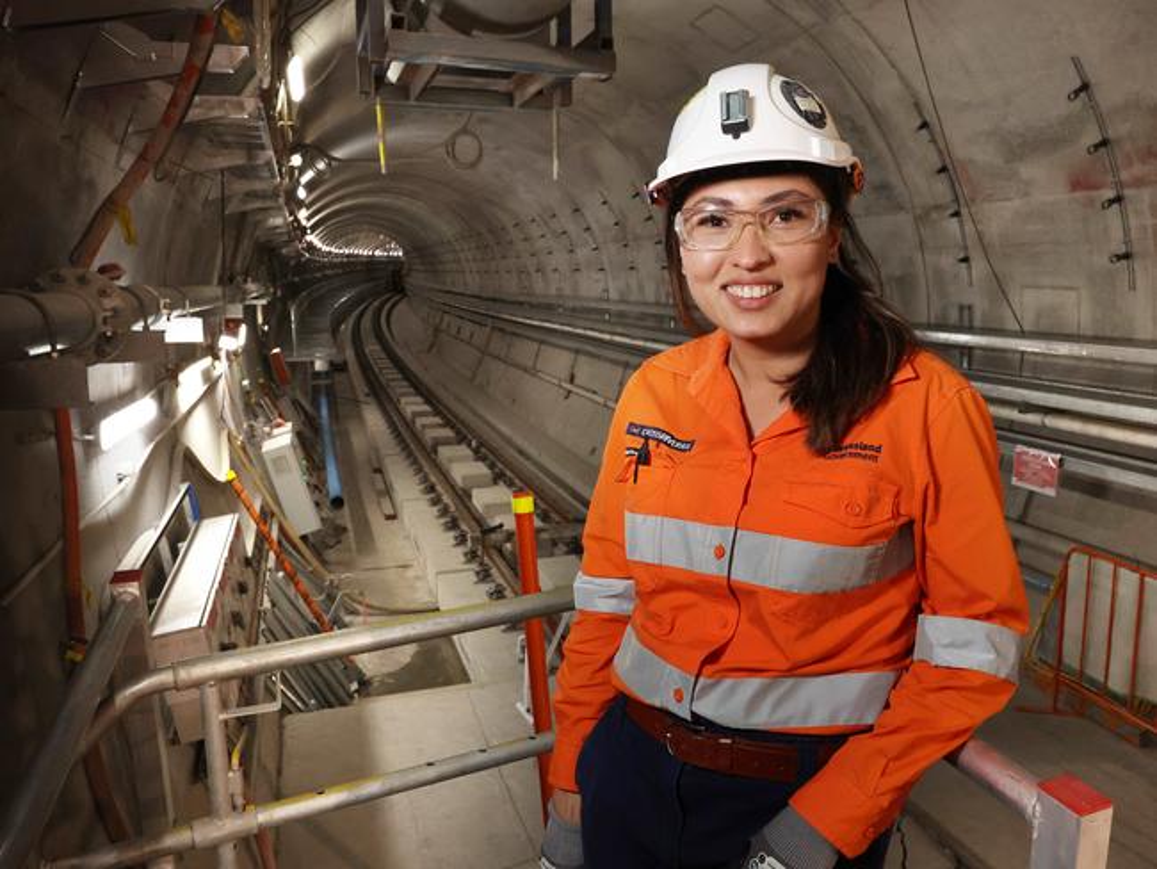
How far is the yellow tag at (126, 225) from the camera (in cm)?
344.3
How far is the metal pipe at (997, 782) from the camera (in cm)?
152.6
